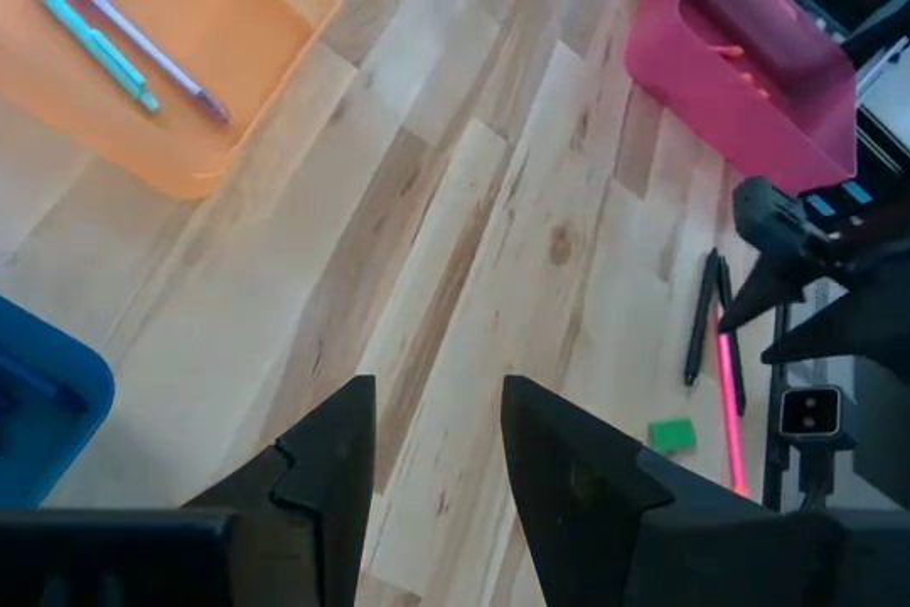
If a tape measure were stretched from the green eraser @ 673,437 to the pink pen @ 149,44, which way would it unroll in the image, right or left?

Left.

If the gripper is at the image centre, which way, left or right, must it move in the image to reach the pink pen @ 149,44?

Left.

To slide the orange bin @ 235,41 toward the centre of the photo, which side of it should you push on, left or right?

Left.

